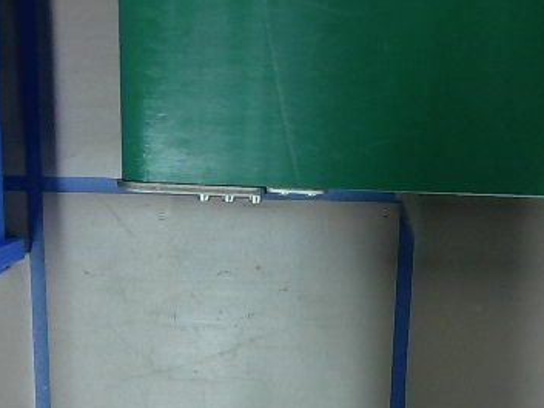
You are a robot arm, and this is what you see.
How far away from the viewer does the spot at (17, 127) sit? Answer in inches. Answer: 18.7
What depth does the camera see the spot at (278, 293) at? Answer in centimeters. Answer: 47.1
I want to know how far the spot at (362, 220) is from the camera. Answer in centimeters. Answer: 46.0
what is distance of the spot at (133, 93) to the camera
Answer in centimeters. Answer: 39.4
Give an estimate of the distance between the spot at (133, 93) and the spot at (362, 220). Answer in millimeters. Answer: 163
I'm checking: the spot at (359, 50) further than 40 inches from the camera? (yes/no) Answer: no
